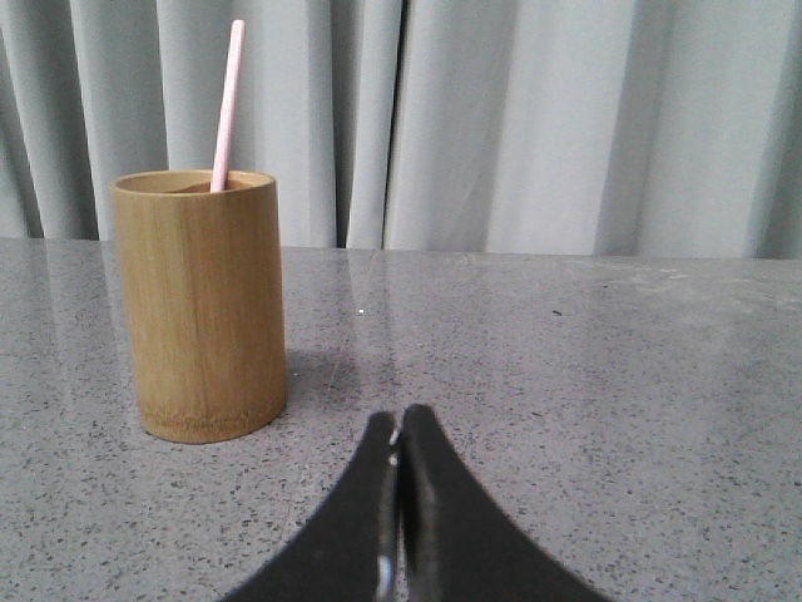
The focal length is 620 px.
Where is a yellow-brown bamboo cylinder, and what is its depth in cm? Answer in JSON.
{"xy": [203, 305], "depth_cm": 29.2}
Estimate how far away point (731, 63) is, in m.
0.635
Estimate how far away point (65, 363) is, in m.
0.405
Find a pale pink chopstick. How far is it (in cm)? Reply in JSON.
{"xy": [227, 103], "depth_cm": 35.5}
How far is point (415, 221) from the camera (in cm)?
68.5
